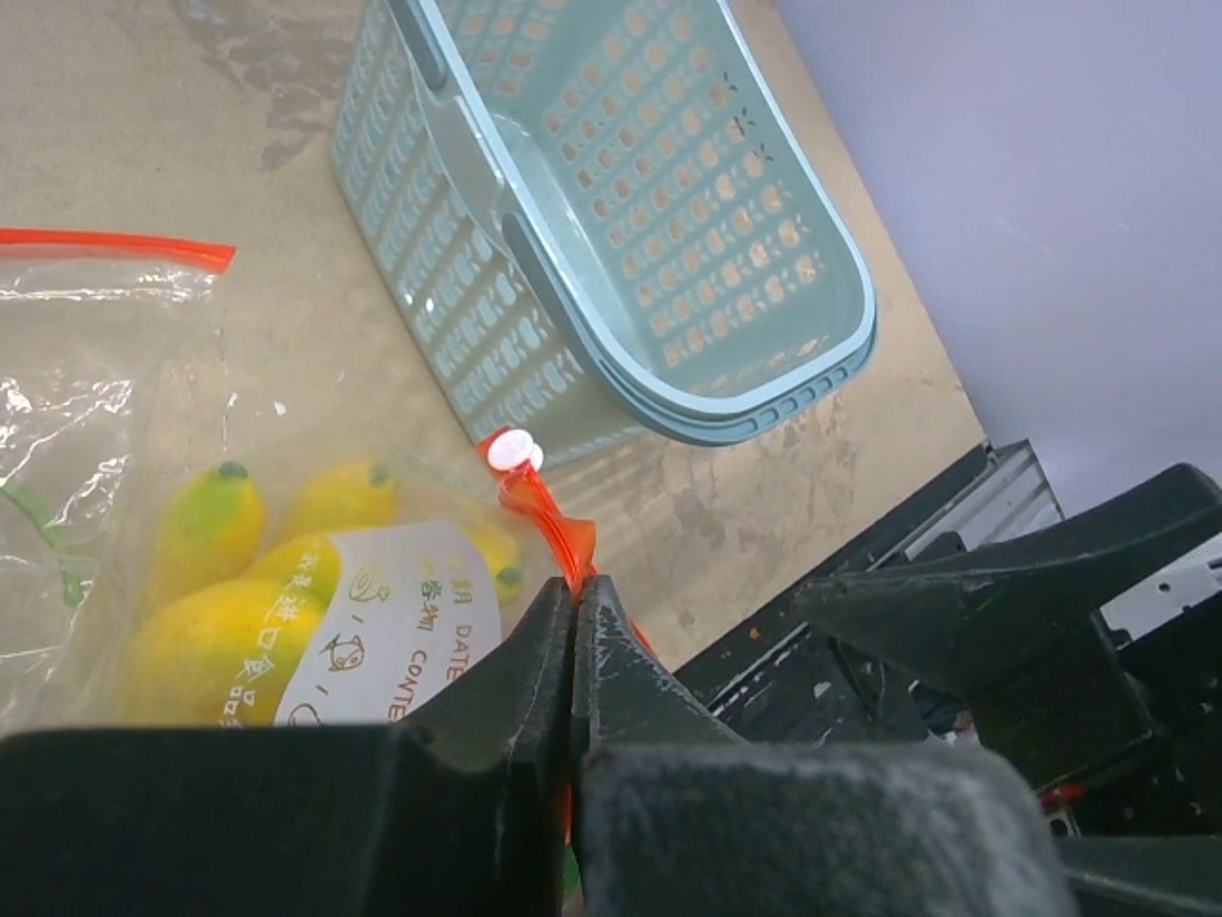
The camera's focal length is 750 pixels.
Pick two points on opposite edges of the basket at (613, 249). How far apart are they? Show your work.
Physical span ≈ 23.0 cm
Edges: (400, 306), (774, 103)
Span in pixels = sqrt((774 - 400)^2 + (306 - 103)^2) = 426 px
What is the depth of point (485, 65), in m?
0.458
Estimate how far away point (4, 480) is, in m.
0.291
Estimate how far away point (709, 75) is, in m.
0.411
